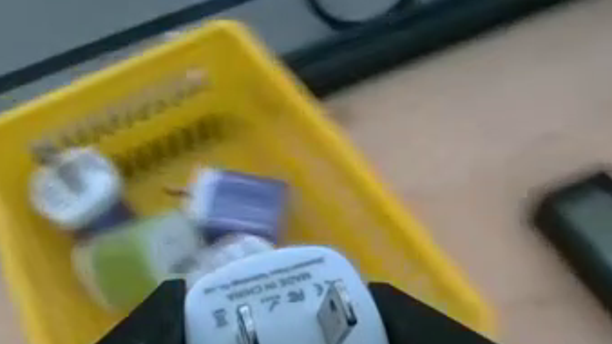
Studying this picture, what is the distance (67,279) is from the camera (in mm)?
193

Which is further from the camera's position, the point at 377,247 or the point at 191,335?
the point at 377,247

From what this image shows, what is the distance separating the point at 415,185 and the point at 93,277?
0.135 m

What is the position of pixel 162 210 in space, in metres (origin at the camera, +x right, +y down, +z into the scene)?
(-0.059, 0.016, 0.232)

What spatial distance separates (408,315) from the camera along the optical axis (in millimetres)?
91

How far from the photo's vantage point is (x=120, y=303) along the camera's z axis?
0.599 ft

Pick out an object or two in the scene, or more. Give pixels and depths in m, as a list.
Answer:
- white plug adapter [283,343]: 0.084 m

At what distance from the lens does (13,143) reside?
20.0 cm

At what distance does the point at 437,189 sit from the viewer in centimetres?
25.0

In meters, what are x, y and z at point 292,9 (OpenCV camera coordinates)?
(-0.042, -0.419, 1.556)

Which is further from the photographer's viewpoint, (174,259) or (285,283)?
(174,259)

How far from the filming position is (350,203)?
19.0 cm

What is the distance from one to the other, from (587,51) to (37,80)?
4.597 feet

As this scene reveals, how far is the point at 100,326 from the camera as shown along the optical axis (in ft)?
0.624

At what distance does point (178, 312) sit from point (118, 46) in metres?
1.530

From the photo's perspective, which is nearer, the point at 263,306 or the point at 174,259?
the point at 263,306

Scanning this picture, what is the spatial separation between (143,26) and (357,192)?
1.485m

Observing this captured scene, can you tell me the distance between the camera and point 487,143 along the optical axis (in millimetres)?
264
